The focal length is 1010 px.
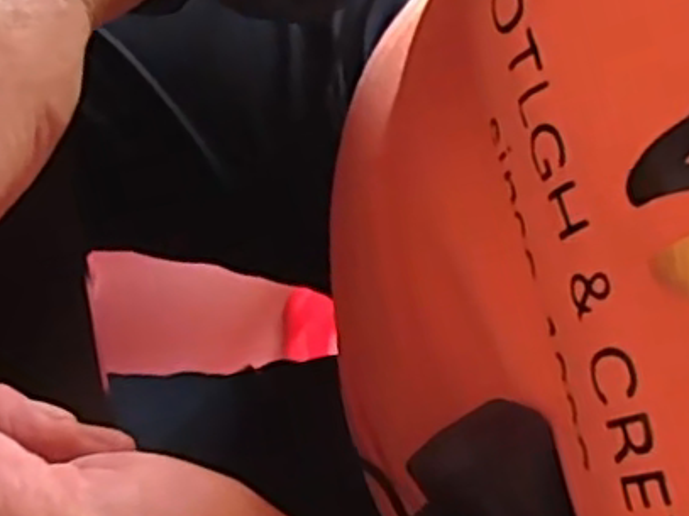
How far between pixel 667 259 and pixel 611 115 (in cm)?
3.1

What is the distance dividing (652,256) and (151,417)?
32.3cm

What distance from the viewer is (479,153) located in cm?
25.3

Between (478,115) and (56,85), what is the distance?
0.10 meters

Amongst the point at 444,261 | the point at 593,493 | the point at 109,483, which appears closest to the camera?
the point at 109,483

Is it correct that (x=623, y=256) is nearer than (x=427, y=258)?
Yes

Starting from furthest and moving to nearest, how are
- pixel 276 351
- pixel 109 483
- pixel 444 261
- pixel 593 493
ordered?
pixel 276 351, pixel 444 261, pixel 593 493, pixel 109 483

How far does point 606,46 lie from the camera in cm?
20.2

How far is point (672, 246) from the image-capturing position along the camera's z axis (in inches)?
7.43

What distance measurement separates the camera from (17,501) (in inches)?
7.11

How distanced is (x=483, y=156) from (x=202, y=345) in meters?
0.81

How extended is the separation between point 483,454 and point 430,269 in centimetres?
8.4

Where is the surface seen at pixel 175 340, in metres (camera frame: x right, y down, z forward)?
(-0.176, 0.086, 1.036)

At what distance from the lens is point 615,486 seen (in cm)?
20.9

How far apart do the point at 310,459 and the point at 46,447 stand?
0.735 feet

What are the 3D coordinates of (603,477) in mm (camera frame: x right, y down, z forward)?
(52, 45, 213)

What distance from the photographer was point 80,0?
208 mm

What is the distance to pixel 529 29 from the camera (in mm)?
219

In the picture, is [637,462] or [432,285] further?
[432,285]

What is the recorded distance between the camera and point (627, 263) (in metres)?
0.20

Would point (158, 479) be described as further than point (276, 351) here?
No

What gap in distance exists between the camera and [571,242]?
0.703 feet

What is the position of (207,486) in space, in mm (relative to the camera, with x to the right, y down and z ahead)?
(-28, 47, 206)
